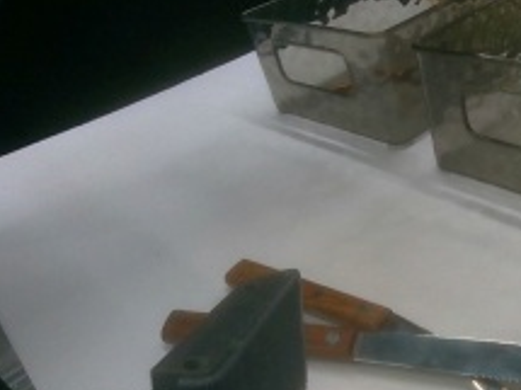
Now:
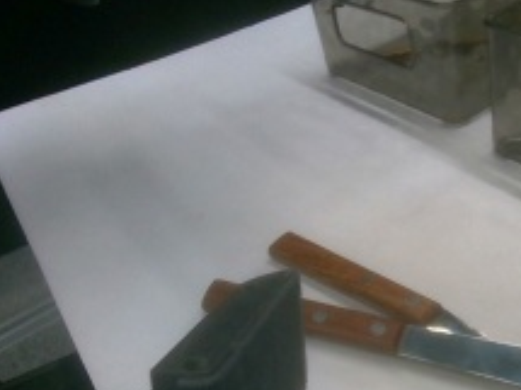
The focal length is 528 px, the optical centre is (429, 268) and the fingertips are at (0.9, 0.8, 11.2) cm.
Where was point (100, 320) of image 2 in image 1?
[62, 362]
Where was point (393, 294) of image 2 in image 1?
[346, 305]
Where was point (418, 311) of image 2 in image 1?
[370, 318]
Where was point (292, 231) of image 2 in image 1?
[246, 258]
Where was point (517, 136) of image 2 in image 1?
[456, 150]
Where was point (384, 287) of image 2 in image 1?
[337, 299]
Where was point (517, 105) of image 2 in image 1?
[452, 120]
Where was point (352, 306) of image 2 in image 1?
[306, 320]
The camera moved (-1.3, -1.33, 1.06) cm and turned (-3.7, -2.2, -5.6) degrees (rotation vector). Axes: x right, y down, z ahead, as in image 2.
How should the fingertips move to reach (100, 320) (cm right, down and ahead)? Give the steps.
In image 1: (62, 362)
Lens distortion: small
Corrected for the turn = (62, 362) rotated by (3.7, 2.2, 5.6) degrees = (88, 291)
Parallax in y = 291 - 320 = -29 px
Pixels from centre = 291 - 268 = 23 px
Depth = (focal length * move down - pixels from centre * move ahead) / parallax = (528 * (-1.33) - 23 * 1.06) / (-29) = (-702.24 - 24.38) / (-29) = -726.62 / (-29) = 25.1 cm
Right of the camera = (x - centre x) * depth / focal length = (100 - 429) * 25.1 / 528 = -15.6 cm
Down from the camera = (y - centre y) * depth / focal length = (320 - 268) * 25.1 / 528 = 2.5 cm
Offset = (right, down, depth) - fingertips = (-15.6, 2.5, 25.1) - (0.9, 0.8, 11.2) = (-16.5, 1.7, 13.9) cm
Between the fingers? no
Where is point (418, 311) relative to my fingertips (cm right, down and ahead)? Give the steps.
In image 1: (370, 318)
Lens distortion: small
Corrected for the turn = (370, 318) rotated by (3.7, 2.2, 5.6) degrees = (388, 279)
Parallax in y = 279 - 311 = -32 px
Pixels from centre = 279 - 268 = 11 px
Depth = (focal length * move down - pixels from centre * move ahead) / parallax = (528 * (-1.33) - 11 * 1.06) / (-32) = (-702.24 - 11.66) / (-32) = -713.9 / (-32) = 22.3 cm
Right of the camera = (x - centre x) * depth / focal length = (418 - 429) * 22.3 / 528 = -0.5 cm
Down from the camera = (y - centre y) * depth / focal length = (311 - 268) * 22.3 / 528 = 1.8 cm
Offset = (right, down, depth) - fingertips = (-0.5, 1.8, 22.3) - (0.9, 0.8, 11.2) = (-1.4, 1.0, 11.1) cm
Between the fingers? no
